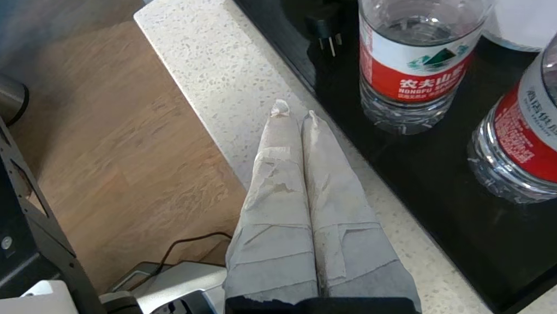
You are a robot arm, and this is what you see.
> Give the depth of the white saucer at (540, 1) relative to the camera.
0.277m
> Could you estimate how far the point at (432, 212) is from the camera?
0.250m
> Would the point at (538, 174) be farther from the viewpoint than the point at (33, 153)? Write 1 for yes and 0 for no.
0
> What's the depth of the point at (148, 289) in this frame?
0.906m
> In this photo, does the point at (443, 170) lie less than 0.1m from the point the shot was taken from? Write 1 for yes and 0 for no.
0
